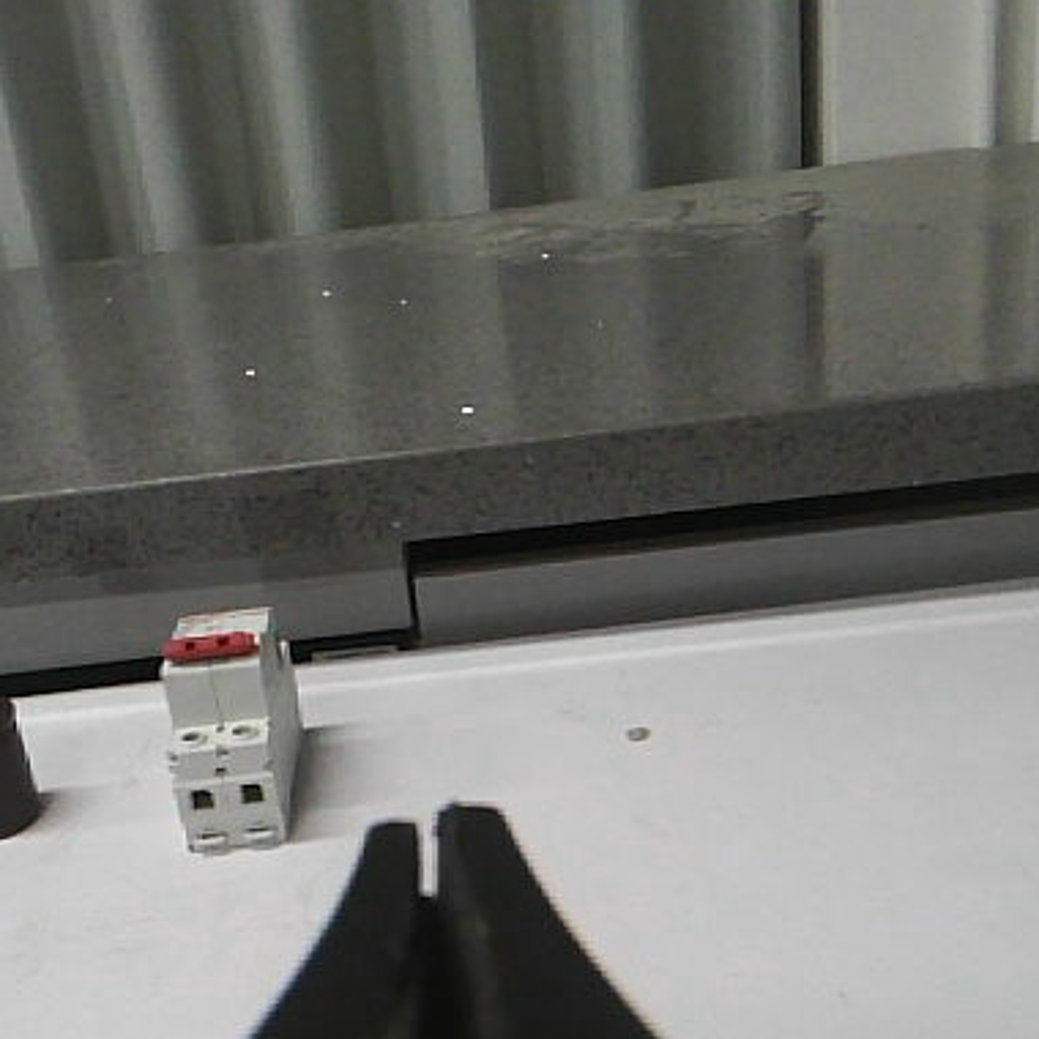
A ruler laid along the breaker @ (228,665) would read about 8 cm.
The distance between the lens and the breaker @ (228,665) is 47 cm.
